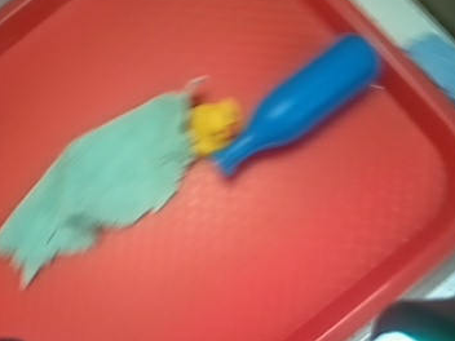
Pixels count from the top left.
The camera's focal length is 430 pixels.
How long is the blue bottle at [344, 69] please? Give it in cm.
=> about 11.4cm
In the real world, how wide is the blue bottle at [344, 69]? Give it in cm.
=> about 3.1cm
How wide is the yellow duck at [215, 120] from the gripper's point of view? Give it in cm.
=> about 3.1cm
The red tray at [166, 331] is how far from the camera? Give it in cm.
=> about 25.6cm
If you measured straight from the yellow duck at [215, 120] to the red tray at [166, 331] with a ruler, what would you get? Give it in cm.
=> about 12.9cm
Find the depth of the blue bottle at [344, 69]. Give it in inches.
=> about 9.7in
